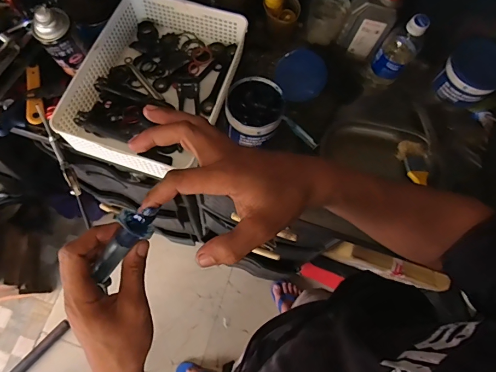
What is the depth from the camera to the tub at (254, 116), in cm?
65.2
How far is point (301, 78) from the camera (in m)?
0.708
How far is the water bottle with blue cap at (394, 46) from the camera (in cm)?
66.9
